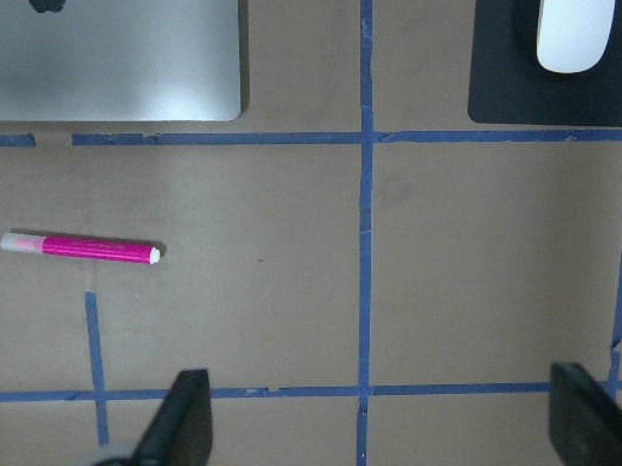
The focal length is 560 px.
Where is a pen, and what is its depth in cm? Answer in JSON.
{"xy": [81, 248], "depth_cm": 48.4}
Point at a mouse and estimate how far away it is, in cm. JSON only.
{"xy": [576, 0], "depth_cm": 44.5}
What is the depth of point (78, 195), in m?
0.487
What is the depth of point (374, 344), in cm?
52.0
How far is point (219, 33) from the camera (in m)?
0.457
